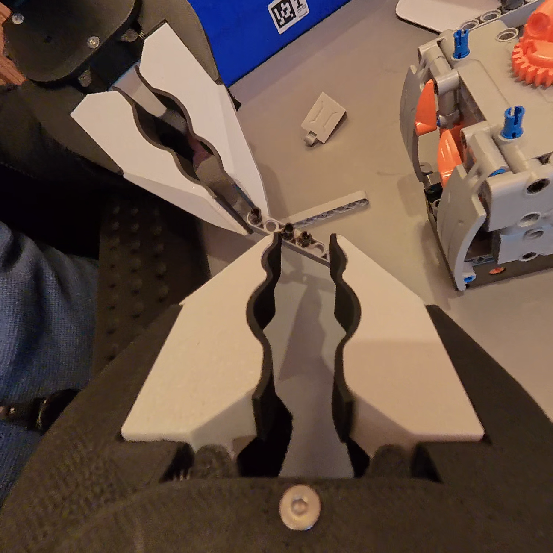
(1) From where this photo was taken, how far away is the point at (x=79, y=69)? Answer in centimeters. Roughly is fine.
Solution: That's 17 centimeters.
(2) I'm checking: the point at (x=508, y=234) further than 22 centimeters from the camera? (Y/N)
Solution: N
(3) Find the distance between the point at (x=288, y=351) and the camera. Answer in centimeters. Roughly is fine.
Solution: Depth: 21 centimeters.
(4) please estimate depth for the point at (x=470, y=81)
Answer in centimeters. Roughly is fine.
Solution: Its depth is about 12 centimeters.
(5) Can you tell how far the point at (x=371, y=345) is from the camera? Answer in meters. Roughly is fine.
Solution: The camera is 0.08 meters from the point at (x=371, y=345).
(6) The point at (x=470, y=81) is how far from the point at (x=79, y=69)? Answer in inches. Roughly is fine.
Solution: Best guess: 7 inches.
